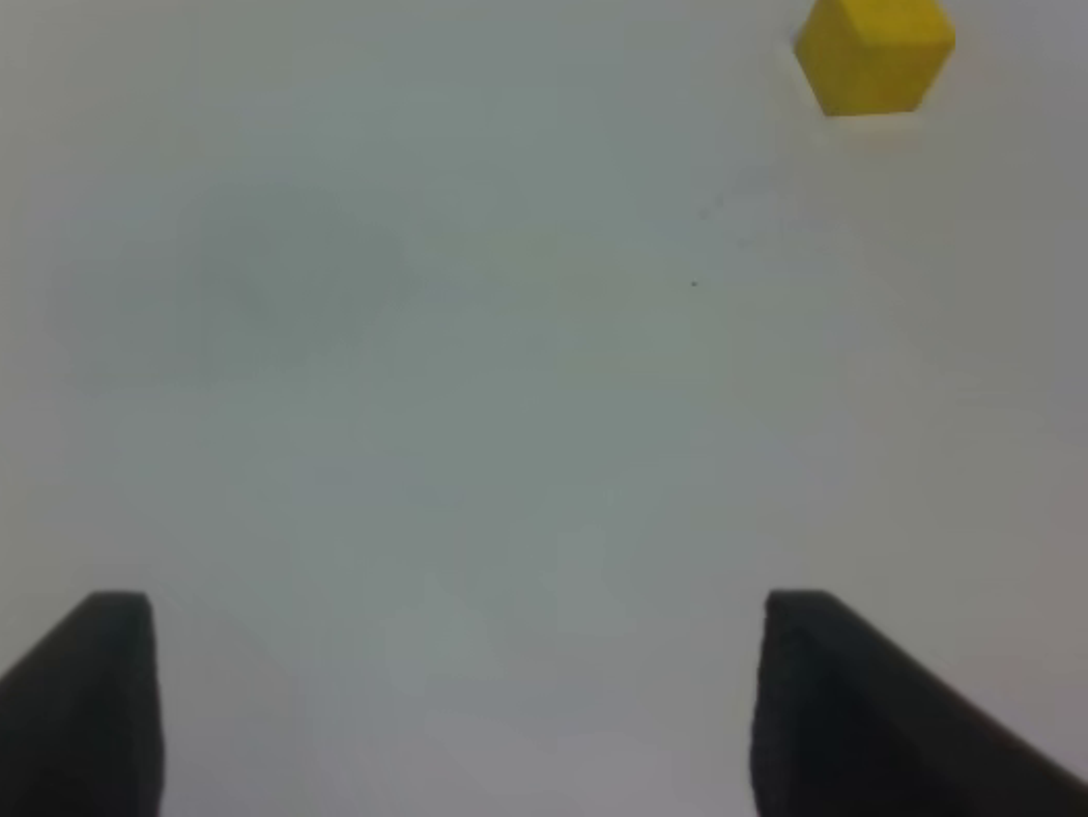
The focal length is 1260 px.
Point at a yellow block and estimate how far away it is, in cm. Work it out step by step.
Location: (873, 44)
Endpoints: (796, 43), (954, 43)
Size in the image = 954 - 796 = 158 px
Physical size ≈ 6.0 cm
Distance from the camera = focal length · physical size / size in the image = 1260 · 6.0 / 158 = 47.8 cm
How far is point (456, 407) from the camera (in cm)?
39.7
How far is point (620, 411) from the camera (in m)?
0.401
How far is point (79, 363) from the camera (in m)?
0.395
